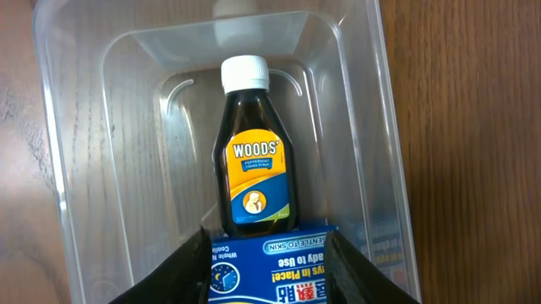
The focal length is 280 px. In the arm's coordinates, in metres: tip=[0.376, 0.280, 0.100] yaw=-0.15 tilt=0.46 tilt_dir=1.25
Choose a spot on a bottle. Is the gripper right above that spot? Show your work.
Bottle: pixel (252, 153)
Spot straight below the gripper: (258, 211)
Offset right in the image: about -0.004 m
Offset up in the image: about 0.035 m
Image right, in the arm's axes = (cos(yaw), sin(yaw)) = (cos(-0.15), sin(-0.15)) = (0.989, -0.149)
Image up, in the arm's axes = (-sin(yaw), cos(yaw)) = (0.149, 0.989)
Move = offset right * image right + offset up * image up = -0.004 * (0.989, -0.149) + 0.035 * (0.149, 0.989) = (0.001, 0.035) m
Goal = tip + move = (0.376, 0.280) + (0.001, 0.035) = (0.377, 0.315) m
Distance to move = sqrt(0.001^2 + 0.035^2) = 0.035 m
Lined up (within 0.02 m)? 0.035 >= 0.02, so no
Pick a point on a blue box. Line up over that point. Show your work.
Blue box: pixel (267, 270)
Spot straight below the gripper: (258, 211)
Offset right in the image: about 0.005 m
Offset up in the image: about -0.035 m
Image right, in the arm's axes = (cos(yaw), sin(yaw)) = (cos(-0.15), sin(-0.15)) = (0.989, -0.149)
Image up, in the arm's axes = (-sin(yaw), cos(yaw)) = (0.149, 0.989)
Move = offset right * image right + offset up * image up = 0.005 * (0.989, -0.149) + (-0.035) * (0.149, 0.989) = (0.000, -0.035) m
Goal = tip + move = (0.376, 0.280) + (0.000, -0.035) = (0.376, 0.245) m
Distance to move = sqrt(0.000^2 + (-0.035)^2) = 0.035 m
Lined up already (within 0.02 m)? 0.035 >= 0.02, so no
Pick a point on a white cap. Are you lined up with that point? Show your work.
White cap: pixel (245, 71)
Spot straight below the gripper: (258, 211)
Offset right in the image: about -0.009 m
Offset up in the image: about 0.086 m
Image right, in the arm's axes = (cos(yaw), sin(yaw)) = (cos(-0.15), sin(-0.15)) = (0.989, -0.149)
Image up, in the arm's axes = (-sin(yaw), cos(yaw)) = (0.149, 0.989)
Move = offset right * image right + offset up * image up = -0.009 * (0.989, -0.149) + 0.086 * (0.149, 0.989) = (0.004, 0.086) m
Goal = tip + move = (0.376, 0.280) + (0.004, 0.086) = (0.380, 0.366) m
Distance to move = sqrt(0.004^2 + 0.086^2) = 0.086 m
Lined up (within 0.02 m)? 0.086 >= 0.02, so no
